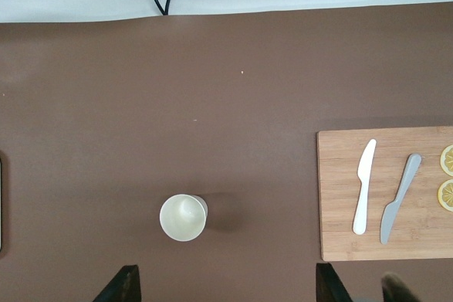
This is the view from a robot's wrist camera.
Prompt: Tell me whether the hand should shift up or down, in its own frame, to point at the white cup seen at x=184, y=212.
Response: In the gripper frame, the vertical direction toward the white cup seen at x=184, y=212 is down.

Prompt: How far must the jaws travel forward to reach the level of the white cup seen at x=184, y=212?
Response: The remaining forward travel before the fingers are even with the white cup seen at x=184, y=212 is 0.39 m.

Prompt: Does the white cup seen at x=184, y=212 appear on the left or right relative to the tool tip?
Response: The side of the gripper that the white cup seen at x=184, y=212 is on is the left.

